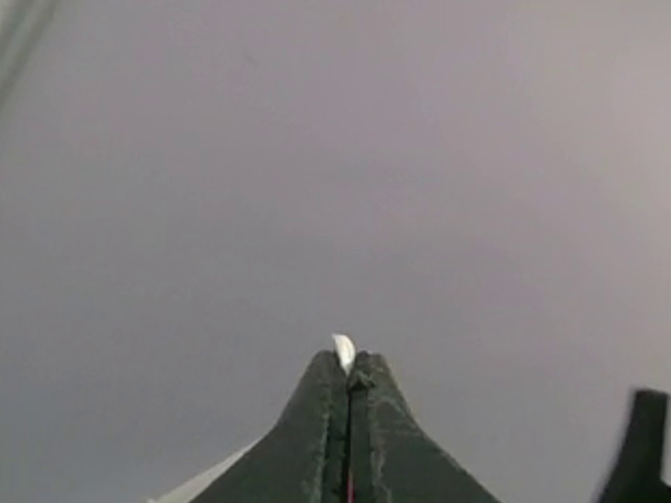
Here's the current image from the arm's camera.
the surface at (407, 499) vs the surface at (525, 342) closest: the surface at (407, 499)
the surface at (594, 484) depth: 848 mm
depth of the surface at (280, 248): 852 mm
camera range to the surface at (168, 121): 847 mm
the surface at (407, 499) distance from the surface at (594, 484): 822 mm
